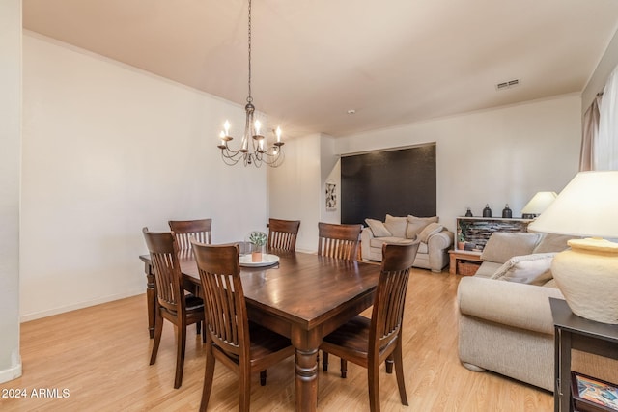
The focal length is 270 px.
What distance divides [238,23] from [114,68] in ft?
5.81

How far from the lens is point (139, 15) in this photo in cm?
238

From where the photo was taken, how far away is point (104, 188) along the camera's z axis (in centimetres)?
308

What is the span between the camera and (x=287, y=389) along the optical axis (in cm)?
172

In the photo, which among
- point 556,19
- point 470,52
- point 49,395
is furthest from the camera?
point 470,52

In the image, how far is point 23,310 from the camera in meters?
2.62

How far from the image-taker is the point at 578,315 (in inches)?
47.3

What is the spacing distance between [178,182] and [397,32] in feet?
10.4

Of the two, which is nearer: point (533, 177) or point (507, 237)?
point (507, 237)

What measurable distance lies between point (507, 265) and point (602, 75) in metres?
2.72

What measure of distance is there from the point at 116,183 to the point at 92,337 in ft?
5.45

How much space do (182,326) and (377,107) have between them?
4235mm

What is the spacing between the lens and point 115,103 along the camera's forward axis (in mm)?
3154

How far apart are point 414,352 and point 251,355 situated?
4.77ft

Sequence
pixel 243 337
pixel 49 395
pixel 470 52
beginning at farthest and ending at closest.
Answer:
pixel 470 52 → pixel 49 395 → pixel 243 337

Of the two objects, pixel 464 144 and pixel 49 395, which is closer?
pixel 49 395

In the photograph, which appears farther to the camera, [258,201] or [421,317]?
[258,201]

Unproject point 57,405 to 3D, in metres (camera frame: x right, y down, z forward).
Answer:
(-1.47, 1.17, 1.57)

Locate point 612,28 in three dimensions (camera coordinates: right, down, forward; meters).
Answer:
(2.77, -1.62, 2.46)

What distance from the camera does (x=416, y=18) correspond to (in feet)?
7.74

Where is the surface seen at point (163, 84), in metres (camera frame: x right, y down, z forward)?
(-1.92, -1.61, 3.55)

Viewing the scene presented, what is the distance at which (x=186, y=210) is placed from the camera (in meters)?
3.80

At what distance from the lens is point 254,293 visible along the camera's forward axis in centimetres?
143
